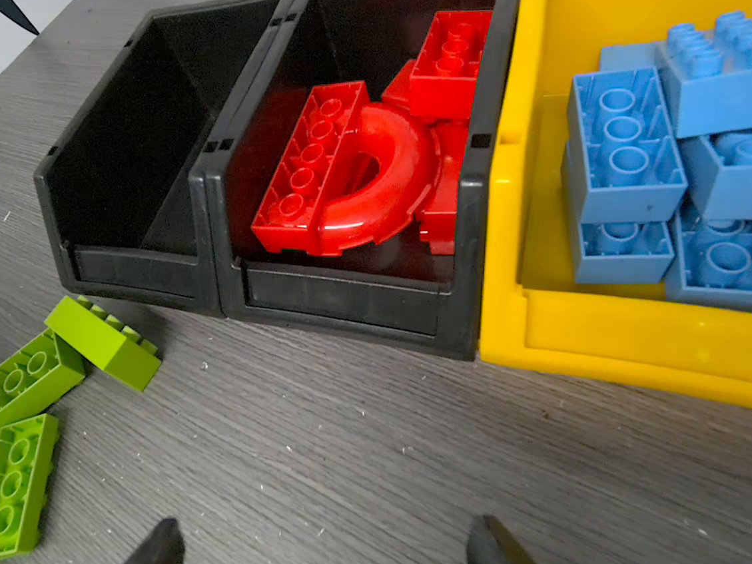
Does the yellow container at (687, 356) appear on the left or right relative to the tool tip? right
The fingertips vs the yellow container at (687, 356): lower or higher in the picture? lower
